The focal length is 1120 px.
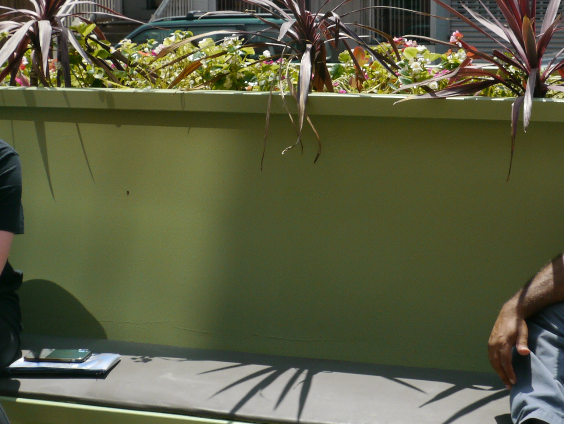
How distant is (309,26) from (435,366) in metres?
1.17

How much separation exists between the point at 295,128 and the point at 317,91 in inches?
6.1

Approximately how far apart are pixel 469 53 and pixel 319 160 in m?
0.58

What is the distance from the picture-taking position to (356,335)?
3598 millimetres

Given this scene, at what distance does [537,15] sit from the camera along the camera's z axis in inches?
149

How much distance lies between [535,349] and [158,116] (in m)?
1.46

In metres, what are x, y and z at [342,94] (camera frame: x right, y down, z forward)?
(0.19, -0.36, 3.46)

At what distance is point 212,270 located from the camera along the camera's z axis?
3723 millimetres

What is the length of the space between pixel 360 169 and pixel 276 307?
539mm

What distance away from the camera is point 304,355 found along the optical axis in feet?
12.0

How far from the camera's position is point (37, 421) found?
3226 mm

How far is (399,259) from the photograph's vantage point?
11.6ft

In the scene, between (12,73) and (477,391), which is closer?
(477,391)

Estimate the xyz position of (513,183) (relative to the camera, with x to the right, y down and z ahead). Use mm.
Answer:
(709, -86, 3375)

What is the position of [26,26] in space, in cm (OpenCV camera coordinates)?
(-89, -65, 395)

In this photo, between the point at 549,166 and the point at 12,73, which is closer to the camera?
the point at 549,166

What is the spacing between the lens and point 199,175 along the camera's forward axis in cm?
368

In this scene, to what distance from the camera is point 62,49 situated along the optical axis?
3933mm

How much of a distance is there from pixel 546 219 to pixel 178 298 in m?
1.25

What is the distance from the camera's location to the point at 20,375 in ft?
11.1
